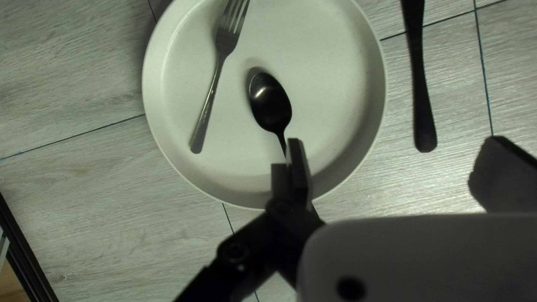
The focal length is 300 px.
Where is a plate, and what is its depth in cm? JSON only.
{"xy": [308, 39], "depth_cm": 30.9}
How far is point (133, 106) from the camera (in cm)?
35.2
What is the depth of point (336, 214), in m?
0.36
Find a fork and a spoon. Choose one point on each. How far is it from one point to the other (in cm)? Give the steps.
Fork: pixel (232, 18), depth ≈ 30.3 cm
Spoon: pixel (267, 96), depth ≈ 31.9 cm
Difference across the image ≈ 8.3 cm
Depth difference = 31.9 − 30.3 = 1.6 cm
Straight-line distance = √(difference across the image² + depth difference²) = √(8.3² + 1.6²) = 8.5 cm
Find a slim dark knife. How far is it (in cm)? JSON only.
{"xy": [420, 93], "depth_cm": 31.2}
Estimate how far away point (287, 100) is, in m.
0.32
